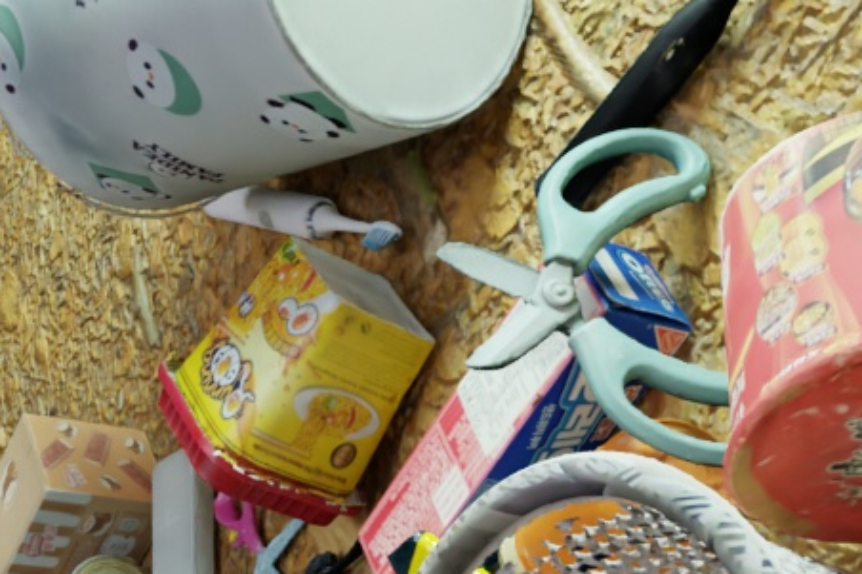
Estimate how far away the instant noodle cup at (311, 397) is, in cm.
97.0
